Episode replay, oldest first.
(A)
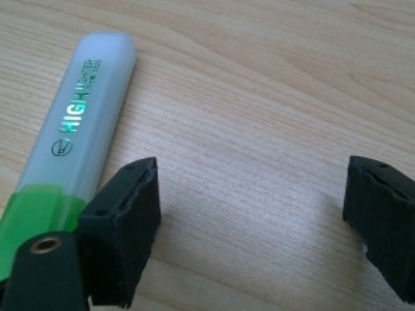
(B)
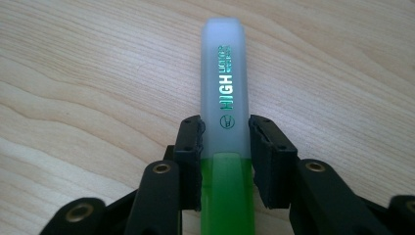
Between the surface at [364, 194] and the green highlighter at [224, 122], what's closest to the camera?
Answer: the green highlighter at [224, 122]
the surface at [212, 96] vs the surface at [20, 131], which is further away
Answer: the surface at [20, 131]
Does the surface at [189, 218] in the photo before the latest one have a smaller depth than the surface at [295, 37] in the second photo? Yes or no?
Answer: yes
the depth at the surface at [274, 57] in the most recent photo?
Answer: roughly 5 inches
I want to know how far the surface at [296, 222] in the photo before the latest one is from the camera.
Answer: roughly 4 inches
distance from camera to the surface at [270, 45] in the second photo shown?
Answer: roughly 6 inches
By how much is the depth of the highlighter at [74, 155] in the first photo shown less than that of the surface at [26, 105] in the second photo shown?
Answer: 1 inch
